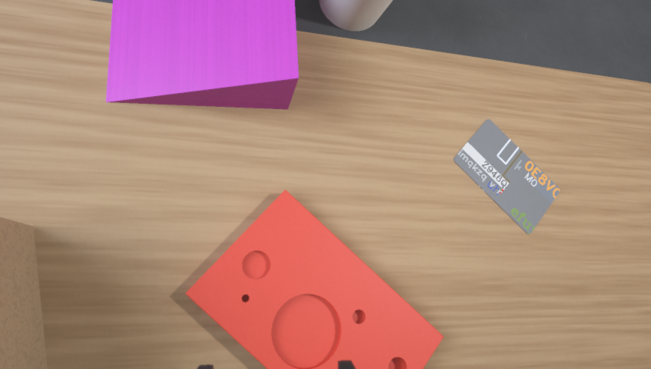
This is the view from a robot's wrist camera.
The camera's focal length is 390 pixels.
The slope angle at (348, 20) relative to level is 83 degrees.
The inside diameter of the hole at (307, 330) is 0.044 meters.
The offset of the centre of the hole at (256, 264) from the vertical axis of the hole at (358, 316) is 0.074 meters.
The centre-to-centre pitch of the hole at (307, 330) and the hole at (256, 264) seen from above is 0.051 meters.
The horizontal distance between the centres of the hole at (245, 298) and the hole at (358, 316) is 0.073 meters.
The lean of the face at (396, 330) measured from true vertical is 90 degrees.
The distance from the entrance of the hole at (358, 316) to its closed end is 0.006 meters.
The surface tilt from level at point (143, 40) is 21 degrees.
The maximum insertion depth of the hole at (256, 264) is 0.004 meters.
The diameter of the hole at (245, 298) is 0.005 meters.
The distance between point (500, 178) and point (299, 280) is 0.185 meters.
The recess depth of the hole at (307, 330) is 0.004 meters.
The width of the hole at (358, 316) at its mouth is 0.009 meters.
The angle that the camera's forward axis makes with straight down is 19 degrees.
